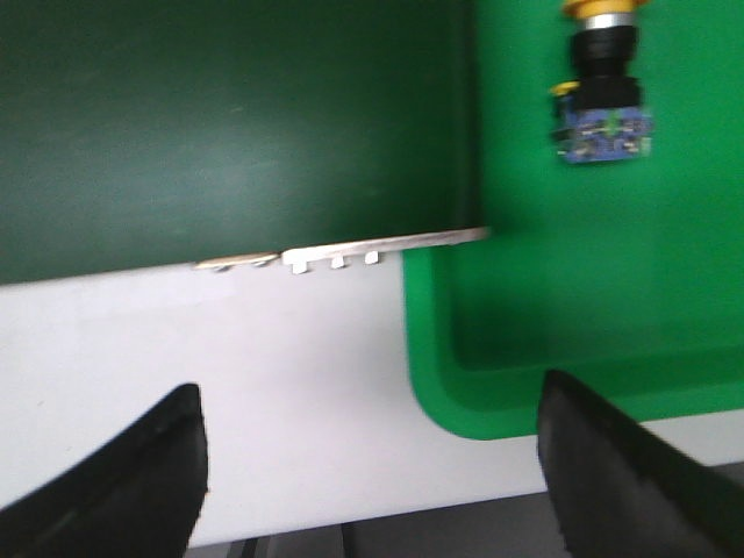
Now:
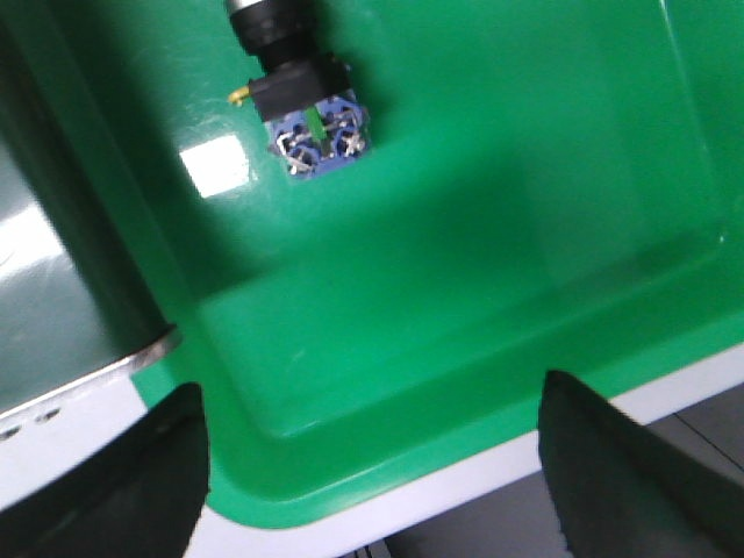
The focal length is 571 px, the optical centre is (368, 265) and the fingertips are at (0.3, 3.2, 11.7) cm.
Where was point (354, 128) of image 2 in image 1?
[638, 134]
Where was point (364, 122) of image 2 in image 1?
[648, 132]
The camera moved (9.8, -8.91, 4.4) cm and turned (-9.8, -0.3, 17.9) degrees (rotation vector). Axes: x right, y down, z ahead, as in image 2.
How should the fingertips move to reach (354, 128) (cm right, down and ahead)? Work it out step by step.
Same point in image 1: (638, 134)
Lens distortion: small
Without the rotation = (638, 134) rotated by (9.8, 0.3, -17.9) degrees = (588, -58)
Disparity in x = 588 - 354 = 234 px
Pixels from centre = 588 - 368 = 220 px
Depth = (focal length · move right - pixels from centre · move ahead) / disparity = (571 · 9.8 - 220 · 4.4) / 234 = (5595.8 - 968) / 234 = 4627.8 / 234 = 19.8 cm
Right of the camera = (x - centre x) · depth / focal length = (354 - 368) · 19.8 / 571 = -0.5 cm
Down from the camera = (y - centre y) · depth / focal length = (128 - 265) · 19.8 / 571 = -4.8 cm
From the fingertips = (right, down, depth) - fingertips = (-0.5, -4.8, 19.8) - (0.3, 3.2, 11.7) = (-0.8, -8.0, 8.1) cm
Between the fingers? no
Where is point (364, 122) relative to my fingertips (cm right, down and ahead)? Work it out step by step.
Same point in image 1: (648, 132)
Lens distortion: small
Without the rotation = (648, 132) rotated by (9.8, 0.3, -17.9) degrees = (597, -64)
Disparity in x = 597 - 364 = 233 px
Pixels from centre = 597 - 368 = 229 px
Depth = (focal length · move right - pixels from centre · move ahead) / disparity = (571 · 9.8 - 229 · 4.4) / 233 = (5595.8 - 1007.6) / 233 = 4588.2 / 233 = 19.7 cm
Right of the camera = (x - centre x) · depth / focal length = (364 - 368) · 19.7 / 571 = -0.1 cm
Down from the camera = (y - centre y) · depth / focal length = (122 - 265) · 19.7 / 571 = -4.9 cm
From the fingertips = (right, down, depth) - fingertips = (-0.1, -4.9, 19.7) - (0.3, 3.2, 11.7) = (-0.4, -8.1, 8.0) cm
Between the fingers? no
